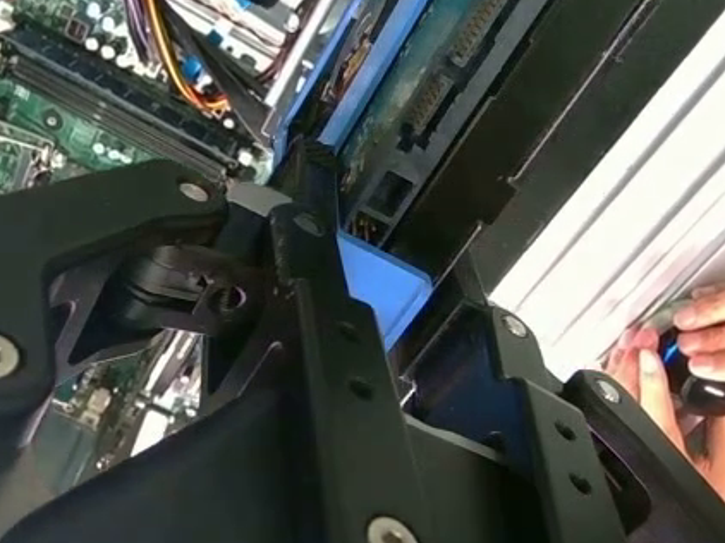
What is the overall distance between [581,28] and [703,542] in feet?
0.266

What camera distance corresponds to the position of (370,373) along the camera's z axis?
84 mm

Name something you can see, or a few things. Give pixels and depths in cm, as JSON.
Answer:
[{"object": "blue bracket", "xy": [385, 291], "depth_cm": 12.3}]

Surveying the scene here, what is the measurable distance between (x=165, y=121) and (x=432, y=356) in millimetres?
272

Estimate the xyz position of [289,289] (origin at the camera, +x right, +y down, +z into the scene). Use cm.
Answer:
(-1.0, 0.3, 9.6)

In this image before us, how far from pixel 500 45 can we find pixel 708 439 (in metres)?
0.436

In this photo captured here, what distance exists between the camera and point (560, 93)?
4.73 inches

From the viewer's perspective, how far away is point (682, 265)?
1.479ft

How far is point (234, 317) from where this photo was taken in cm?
10.8

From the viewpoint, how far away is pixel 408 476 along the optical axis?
0.237ft

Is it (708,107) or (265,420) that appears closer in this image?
(265,420)

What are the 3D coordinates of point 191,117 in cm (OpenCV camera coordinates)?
(-9.3, -8.3, 36.3)

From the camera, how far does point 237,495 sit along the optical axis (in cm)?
6.9

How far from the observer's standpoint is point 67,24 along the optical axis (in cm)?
34.6

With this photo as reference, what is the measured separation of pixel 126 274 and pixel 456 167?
63 mm

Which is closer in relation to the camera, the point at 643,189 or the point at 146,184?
the point at 146,184

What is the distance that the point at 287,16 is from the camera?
0.305 meters
